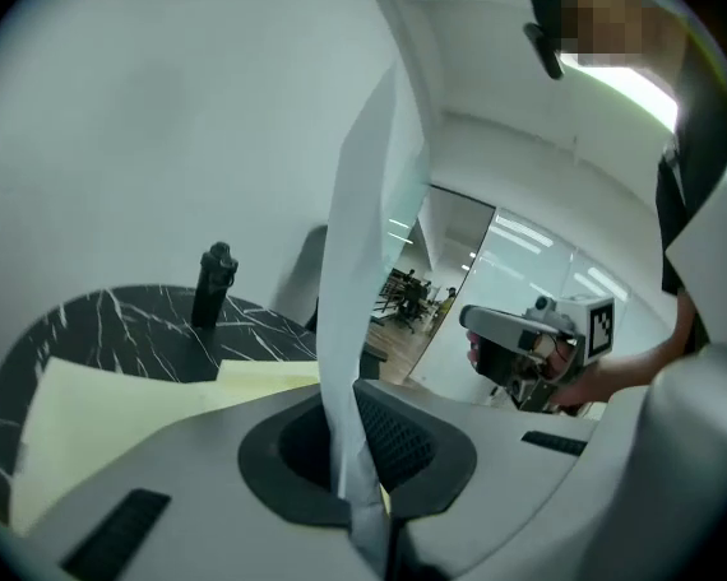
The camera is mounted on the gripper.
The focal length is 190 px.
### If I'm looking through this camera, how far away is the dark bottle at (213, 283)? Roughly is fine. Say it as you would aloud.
thirty-seven centimetres

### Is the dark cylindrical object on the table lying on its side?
No, it's upright.

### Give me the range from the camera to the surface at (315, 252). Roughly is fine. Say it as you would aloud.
one hundred twenty-two centimetres

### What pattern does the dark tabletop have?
It has white, marble-like veins running across black.

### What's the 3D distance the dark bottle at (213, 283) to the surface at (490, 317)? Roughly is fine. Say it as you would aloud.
fifty-one centimetres

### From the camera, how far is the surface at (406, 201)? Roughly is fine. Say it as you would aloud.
two hundred seventeen centimetres

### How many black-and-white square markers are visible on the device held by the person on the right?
One

